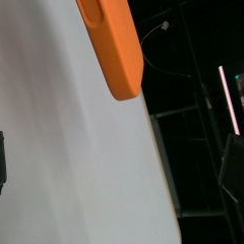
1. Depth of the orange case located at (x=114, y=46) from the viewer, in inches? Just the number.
3.9
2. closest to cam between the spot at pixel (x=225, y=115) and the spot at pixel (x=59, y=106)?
spot at pixel (x=59, y=106)
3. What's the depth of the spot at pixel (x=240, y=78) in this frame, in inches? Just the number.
58.2
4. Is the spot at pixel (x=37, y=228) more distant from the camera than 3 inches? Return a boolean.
True
